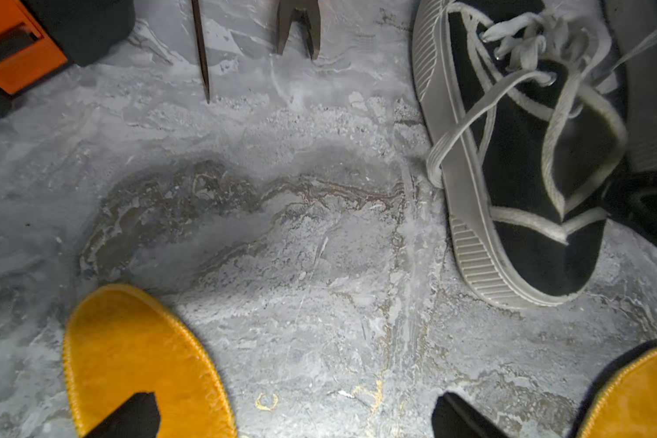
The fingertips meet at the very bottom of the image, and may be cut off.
the shoe @ 528,134 lateral displacement relative to the gripper	14.2 cm right
remaining fingertip advance to the shoe @ 528,134	12.5 cm
